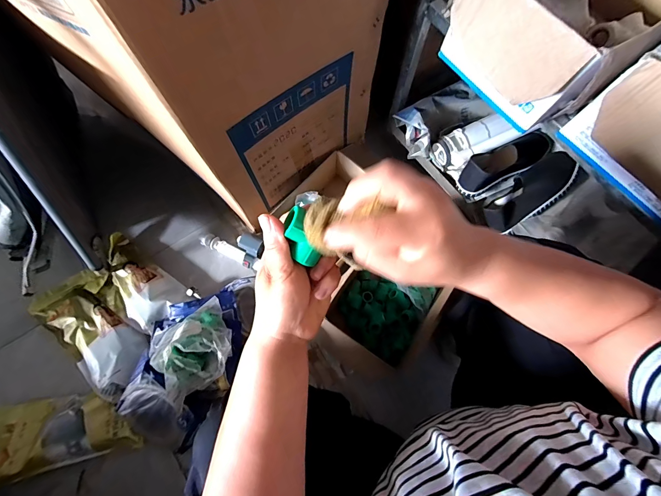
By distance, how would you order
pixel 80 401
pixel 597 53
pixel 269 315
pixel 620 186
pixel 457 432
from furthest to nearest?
pixel 80 401 → pixel 620 186 → pixel 597 53 → pixel 457 432 → pixel 269 315

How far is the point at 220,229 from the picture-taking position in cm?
85.5

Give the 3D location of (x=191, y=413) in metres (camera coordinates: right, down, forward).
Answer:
(-0.279, 0.331, 0.617)

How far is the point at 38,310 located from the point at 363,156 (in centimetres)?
91.2

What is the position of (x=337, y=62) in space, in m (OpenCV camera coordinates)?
(0.013, -0.350, 0.581)

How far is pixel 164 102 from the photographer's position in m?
0.41

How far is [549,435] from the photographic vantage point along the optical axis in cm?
24.3

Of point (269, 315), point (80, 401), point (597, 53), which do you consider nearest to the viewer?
point (269, 315)

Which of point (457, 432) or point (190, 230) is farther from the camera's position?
point (190, 230)

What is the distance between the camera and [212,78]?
43.7 centimetres

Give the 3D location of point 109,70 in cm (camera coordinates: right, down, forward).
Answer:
(-28.4, -22.8, 39.6)

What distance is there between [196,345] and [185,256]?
0.31m

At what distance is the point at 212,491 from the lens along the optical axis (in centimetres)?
25.9

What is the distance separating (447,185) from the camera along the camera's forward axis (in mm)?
868

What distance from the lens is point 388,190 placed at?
0.20m

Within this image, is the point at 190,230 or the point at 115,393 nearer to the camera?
the point at 115,393

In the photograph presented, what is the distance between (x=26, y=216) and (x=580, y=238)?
1251 mm

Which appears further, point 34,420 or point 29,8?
point 34,420

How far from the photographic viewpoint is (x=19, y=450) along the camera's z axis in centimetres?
67.8

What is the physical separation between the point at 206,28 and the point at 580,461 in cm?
55.2

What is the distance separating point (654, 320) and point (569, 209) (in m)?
0.62

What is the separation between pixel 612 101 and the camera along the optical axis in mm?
396

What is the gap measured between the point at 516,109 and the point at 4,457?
3.949 ft
